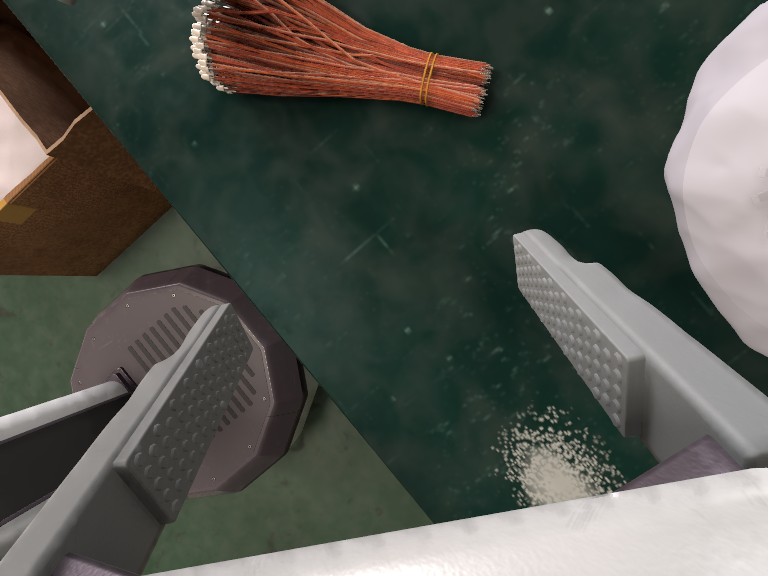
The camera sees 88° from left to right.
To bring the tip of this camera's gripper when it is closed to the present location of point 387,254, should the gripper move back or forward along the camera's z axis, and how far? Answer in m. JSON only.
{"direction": "forward", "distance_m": 0.165}

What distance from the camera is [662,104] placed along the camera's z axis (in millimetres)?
291

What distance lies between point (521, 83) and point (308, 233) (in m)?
0.20

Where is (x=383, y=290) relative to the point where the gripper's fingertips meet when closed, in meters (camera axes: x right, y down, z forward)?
(0.003, -0.001, 0.165)

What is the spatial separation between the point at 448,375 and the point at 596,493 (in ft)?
0.46

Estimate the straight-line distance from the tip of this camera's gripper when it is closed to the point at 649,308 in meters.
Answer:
0.09

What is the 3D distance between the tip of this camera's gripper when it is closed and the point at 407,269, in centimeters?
16.6

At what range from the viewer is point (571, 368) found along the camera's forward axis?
0.985 ft

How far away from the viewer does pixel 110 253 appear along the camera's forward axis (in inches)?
42.90

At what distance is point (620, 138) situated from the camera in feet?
0.96

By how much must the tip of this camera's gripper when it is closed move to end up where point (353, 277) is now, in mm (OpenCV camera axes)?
(-21, -11, 167)

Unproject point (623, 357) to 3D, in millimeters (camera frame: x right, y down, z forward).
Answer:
(46, 13, 76)

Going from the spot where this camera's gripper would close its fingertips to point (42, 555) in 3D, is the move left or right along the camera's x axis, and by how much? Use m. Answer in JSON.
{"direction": "left", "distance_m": 0.055}

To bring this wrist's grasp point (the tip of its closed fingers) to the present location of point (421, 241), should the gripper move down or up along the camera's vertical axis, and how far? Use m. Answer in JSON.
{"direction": "up", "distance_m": 0.039}

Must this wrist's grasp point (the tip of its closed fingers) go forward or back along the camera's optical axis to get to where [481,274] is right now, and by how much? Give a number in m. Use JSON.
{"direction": "forward", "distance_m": 0.158}

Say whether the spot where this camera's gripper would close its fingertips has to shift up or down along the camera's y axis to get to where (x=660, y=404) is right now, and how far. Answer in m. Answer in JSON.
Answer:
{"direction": "down", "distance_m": 0.019}

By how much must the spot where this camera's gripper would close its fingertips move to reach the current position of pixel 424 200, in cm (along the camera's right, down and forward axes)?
(3.5, -7.0, 16.1)

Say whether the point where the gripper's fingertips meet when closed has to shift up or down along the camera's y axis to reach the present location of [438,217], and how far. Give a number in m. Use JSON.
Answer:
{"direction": "up", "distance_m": 0.057}

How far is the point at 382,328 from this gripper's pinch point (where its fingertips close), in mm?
169

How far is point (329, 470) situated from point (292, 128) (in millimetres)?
998
